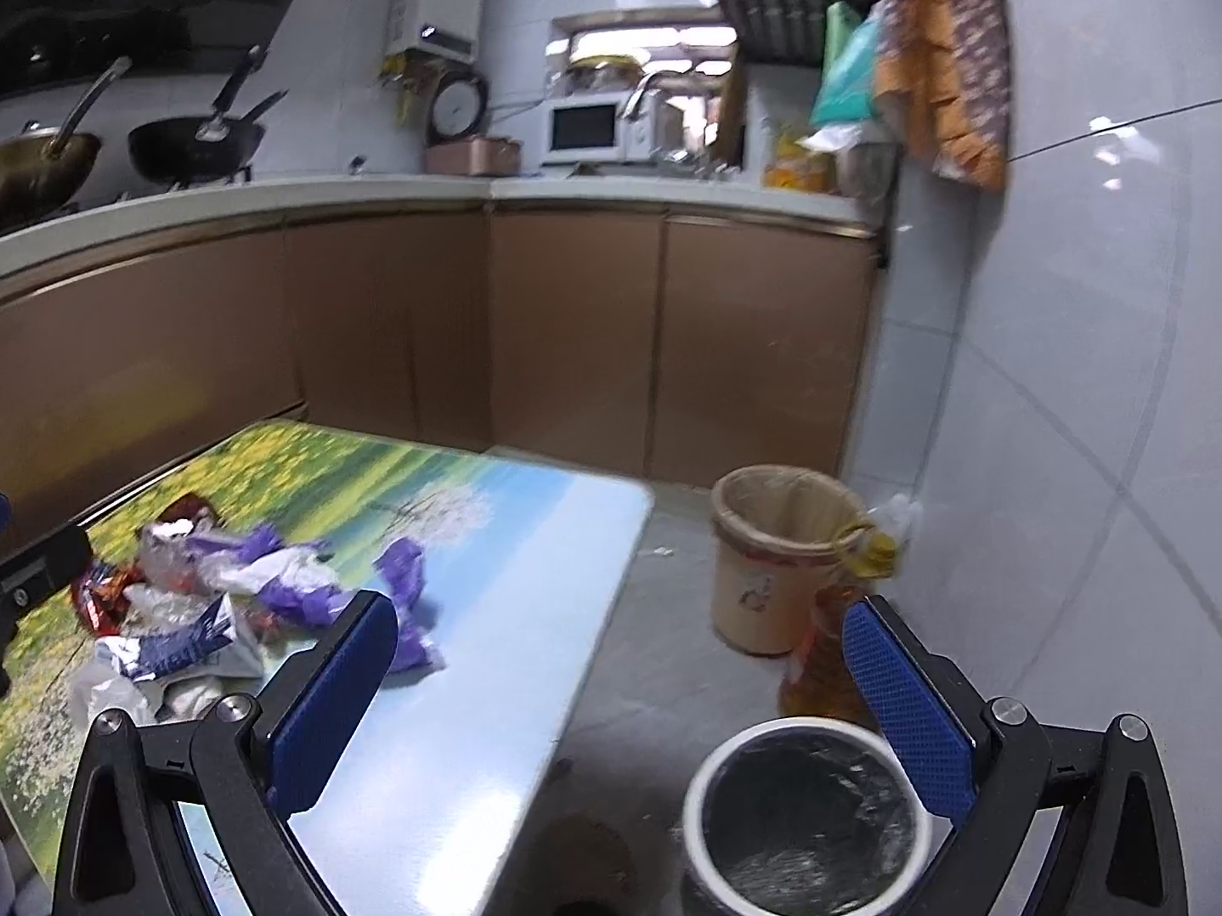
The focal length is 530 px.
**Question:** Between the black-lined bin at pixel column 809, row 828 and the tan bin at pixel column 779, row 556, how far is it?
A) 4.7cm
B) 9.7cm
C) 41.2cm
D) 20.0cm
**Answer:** C

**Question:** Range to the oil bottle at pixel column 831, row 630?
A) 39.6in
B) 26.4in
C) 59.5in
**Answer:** B

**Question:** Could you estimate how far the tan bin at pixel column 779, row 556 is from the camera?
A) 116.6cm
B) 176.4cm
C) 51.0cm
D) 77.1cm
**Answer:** D

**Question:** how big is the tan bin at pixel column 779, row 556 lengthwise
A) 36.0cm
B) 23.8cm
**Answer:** A

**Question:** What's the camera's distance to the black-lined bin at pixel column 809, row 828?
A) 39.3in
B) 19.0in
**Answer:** B

